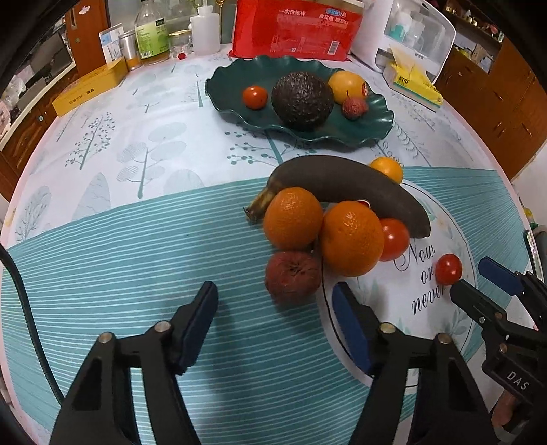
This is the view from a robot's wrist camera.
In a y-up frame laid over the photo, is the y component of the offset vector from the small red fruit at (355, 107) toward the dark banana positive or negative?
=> negative
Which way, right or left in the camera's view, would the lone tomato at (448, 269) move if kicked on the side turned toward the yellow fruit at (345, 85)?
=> right
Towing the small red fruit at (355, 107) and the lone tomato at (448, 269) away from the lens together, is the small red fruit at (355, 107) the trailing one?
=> no
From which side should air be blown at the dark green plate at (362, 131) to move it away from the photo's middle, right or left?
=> left
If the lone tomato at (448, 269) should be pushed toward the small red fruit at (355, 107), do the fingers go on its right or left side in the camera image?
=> right
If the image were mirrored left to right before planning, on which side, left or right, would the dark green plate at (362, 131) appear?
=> left
